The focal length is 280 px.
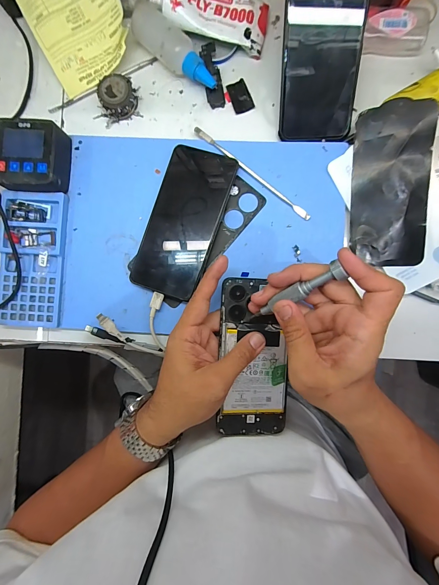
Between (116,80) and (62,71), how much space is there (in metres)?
0.069

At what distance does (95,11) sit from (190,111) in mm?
140

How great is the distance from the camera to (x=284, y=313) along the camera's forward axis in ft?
0.814

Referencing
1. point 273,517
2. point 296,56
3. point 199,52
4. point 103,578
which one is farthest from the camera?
point 199,52

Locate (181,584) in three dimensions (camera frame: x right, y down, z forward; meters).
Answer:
(-0.025, 0.190, 0.185)

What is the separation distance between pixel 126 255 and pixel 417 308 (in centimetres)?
32.9

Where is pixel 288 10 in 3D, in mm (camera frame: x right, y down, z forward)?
(66, -271, 272)

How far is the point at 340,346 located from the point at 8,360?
446 millimetres

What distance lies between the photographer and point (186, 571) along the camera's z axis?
0.630 ft

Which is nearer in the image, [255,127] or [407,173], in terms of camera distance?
[407,173]

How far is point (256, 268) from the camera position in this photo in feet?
1.039

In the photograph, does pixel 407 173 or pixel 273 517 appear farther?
pixel 407 173

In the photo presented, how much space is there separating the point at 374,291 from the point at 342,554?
202 mm

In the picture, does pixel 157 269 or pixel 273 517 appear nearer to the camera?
pixel 273 517

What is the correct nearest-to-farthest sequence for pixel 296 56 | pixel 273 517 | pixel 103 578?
pixel 103 578, pixel 273 517, pixel 296 56

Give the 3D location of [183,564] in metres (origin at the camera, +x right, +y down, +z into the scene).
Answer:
(-0.025, 0.189, 0.197)

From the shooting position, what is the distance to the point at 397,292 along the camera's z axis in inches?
8.32

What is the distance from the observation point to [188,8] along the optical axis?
0.312m

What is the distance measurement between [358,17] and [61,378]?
124.8 cm

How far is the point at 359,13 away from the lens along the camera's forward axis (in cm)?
27.3

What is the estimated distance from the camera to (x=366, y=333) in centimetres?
21.2

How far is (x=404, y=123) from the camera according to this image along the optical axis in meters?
0.287

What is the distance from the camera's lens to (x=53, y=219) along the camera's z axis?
0.321m
